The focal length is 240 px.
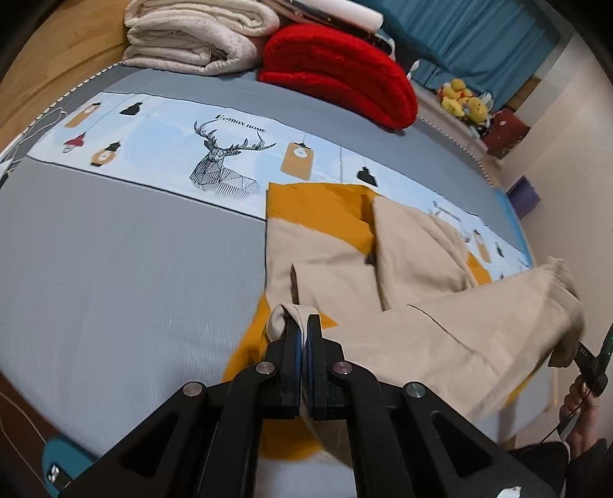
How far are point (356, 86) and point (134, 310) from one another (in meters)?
0.79

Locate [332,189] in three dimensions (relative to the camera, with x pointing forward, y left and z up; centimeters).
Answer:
(39.7, -4.7, 12.1)

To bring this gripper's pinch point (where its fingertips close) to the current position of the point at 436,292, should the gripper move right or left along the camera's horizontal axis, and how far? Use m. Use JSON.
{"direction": "right", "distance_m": 0.220}

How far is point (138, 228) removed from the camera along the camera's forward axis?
0.863ft

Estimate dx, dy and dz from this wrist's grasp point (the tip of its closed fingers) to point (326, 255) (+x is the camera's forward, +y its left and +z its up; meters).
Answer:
(0.193, -0.029, 0.040)

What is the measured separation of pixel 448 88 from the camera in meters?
0.97

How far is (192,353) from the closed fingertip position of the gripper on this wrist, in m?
0.17

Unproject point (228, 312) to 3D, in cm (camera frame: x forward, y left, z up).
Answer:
(26.3, 9.0, -6.2)

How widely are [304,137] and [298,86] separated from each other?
27.0cm

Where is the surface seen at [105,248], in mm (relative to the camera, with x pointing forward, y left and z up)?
(231, 267, 16)

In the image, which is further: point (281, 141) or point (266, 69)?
point (266, 69)

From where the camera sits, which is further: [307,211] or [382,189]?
[382,189]

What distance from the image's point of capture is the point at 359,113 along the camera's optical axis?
679mm

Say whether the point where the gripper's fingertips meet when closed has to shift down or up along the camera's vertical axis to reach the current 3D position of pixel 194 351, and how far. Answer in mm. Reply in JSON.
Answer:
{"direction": "down", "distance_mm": 66}

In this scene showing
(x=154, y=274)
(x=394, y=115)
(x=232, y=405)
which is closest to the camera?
(x=232, y=405)

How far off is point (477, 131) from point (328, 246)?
1579mm

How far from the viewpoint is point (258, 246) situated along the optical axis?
321 millimetres

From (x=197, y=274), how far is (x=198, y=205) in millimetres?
109

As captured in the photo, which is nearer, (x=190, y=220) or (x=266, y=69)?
(x=190, y=220)

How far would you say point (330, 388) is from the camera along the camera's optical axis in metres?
0.07

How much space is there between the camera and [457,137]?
42.83 inches

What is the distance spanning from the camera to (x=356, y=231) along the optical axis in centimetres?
35.7

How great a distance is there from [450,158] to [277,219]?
1.02 meters

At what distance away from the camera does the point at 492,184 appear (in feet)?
3.44

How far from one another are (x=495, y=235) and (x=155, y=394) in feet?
3.55

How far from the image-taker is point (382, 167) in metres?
0.56

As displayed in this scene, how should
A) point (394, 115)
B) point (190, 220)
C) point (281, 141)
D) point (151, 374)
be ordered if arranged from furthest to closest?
1. point (394, 115)
2. point (281, 141)
3. point (190, 220)
4. point (151, 374)
